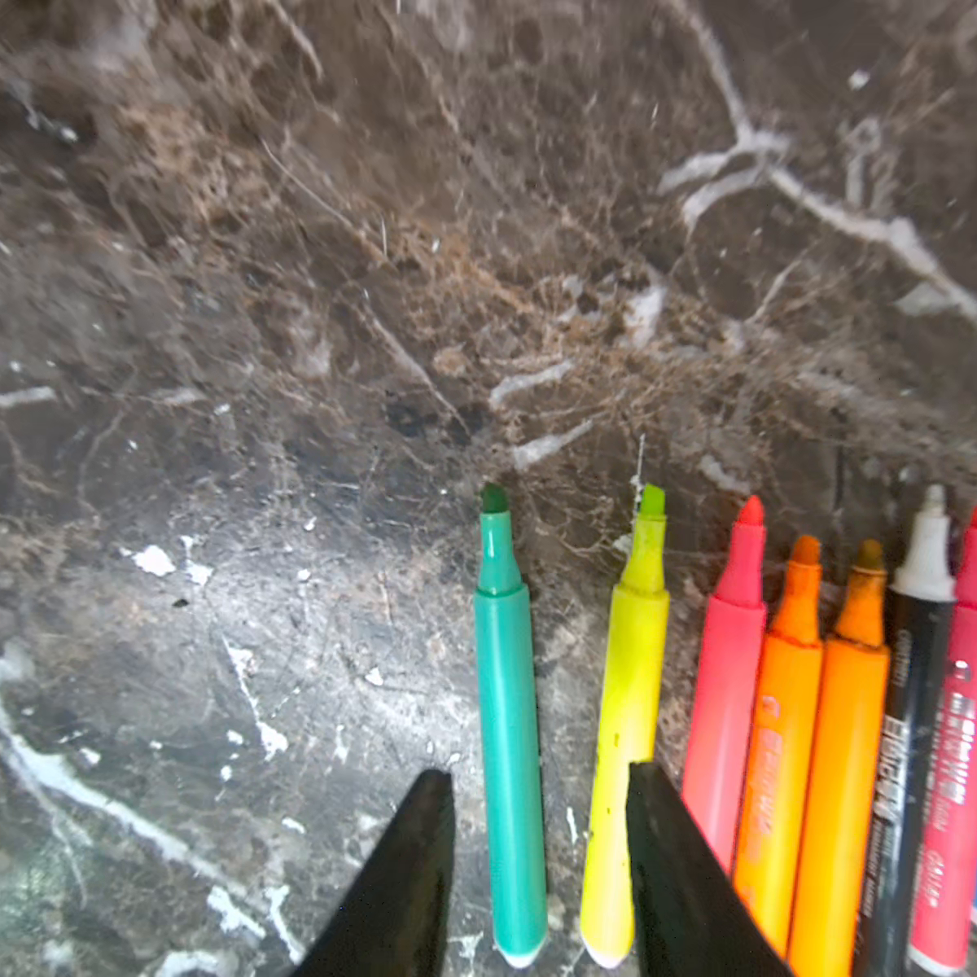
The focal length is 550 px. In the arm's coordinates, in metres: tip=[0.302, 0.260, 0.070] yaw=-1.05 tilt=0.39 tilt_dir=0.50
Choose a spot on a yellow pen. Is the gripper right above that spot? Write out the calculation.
Yellow pen: pixel (628, 703)
Where the gripper would land: (539, 674)
Offset right in the image ≈ 0.023 m
Offset up in the image ≈ -0.005 m
Image right, in the arm's axes = (cos(yaw), sin(yaw)) = (cos(-1.05), sin(-1.05)) = (0.498, -0.867)
Image up, in the arm's axes = (-sin(yaw), cos(yaw)) = (0.867, 0.498)
Move = offset right × image right + offset up × image up = 0.023 × (0.498, -0.867) + (-0.005) × (0.867, 0.498) = (0.007, -0.022) m
Target = tip + move = (0.302, 0.260) + (0.007, -0.022) = (0.309, 0.238) m
Distance to move = √(0.007² + (-0.022)²) = 0.023 m
Lined up (within 0.02 m)? 0.023 ≥ 0.02, so no
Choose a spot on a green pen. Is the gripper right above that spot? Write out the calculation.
Green pen: pixel (510, 719)
Where the gripper would land: (539, 674)
Offset right in the image ≈ -0.007 m
Offset up in the image ≈ -0.009 m
Image right, in the arm's axes = (cos(yaw), sin(yaw)) = (cos(-1.05), sin(-1.05)) = (0.498, -0.867)
Image up, in the arm's axes = (-sin(yaw), cos(yaw)) = (0.867, 0.498)
Move = offset right × image right + offset up × image up = -0.007 × (0.498, -0.867) + (-0.009) × (0.867, 0.498) = (-0.011, 0.002) m
Target = tip + move = (0.302, 0.260) + (-0.011, 0.002) = (0.291, 0.262) m
Distance to move = √((-0.011)² + 0.002²) = 0.011 m
Lined up (within 0.02 m)? 0.011 < 0.02, so yes
